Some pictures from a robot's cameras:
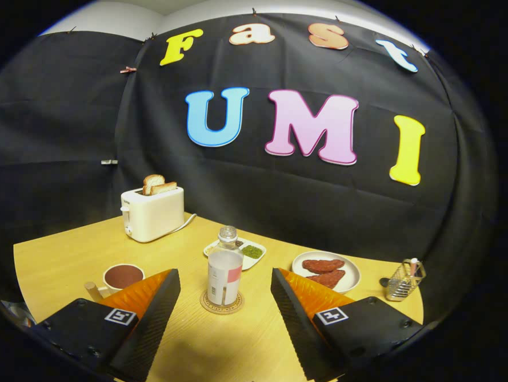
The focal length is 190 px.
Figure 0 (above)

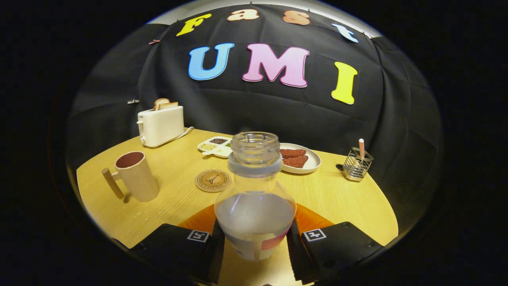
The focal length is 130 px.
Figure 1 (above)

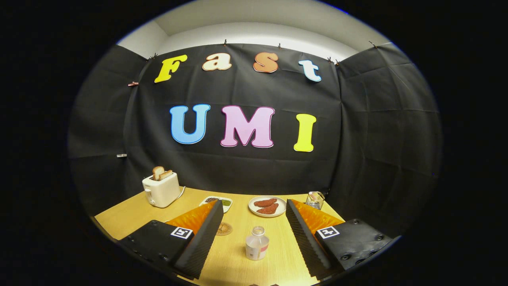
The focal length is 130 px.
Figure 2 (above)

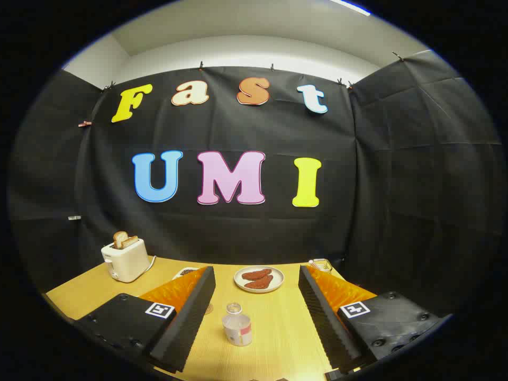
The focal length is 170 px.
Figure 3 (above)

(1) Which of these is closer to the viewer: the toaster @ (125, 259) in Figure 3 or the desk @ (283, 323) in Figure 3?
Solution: Between the desk @ (283, 323) in Figure 3 and the toaster @ (125, 259) in Figure 3, the nearer to the camera turns out to be the desk.
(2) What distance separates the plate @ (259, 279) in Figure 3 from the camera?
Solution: The distance between the lens and the plate @ (259, 279) in Figure 3 is 60.5cm.
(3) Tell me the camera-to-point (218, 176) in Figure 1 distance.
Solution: Relative to the camera, point (218, 176) in Figure 1 sits at a depth of 31.1cm.
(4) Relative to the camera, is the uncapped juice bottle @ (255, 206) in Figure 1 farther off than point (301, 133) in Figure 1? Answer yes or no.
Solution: No.
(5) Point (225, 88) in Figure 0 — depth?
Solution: The camera is separated from point (225, 88) in Figure 0 by 71.9cm.
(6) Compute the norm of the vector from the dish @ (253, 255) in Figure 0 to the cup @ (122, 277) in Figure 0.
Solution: The distance of the dish @ (253, 255) in Figure 0 from the cup @ (122, 277) in Figure 0 is about 33.8cm.
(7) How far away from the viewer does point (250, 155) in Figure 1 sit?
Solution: In camera coordinates, point (250, 155) in Figure 1 has a depth of 7.7cm.
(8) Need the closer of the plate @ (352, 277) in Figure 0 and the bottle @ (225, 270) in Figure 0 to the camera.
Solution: The nearer to the camera, of the plate @ (352, 277) in Figure 0 and the bottle @ (225, 270) in Figure 0, is the bottle.
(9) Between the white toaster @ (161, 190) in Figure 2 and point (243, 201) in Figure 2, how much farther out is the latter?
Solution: The difference in camera distance, point (243, 201) in Figure 2 minus the white toaster @ (161, 190) in Figure 2, is 18.8cm.
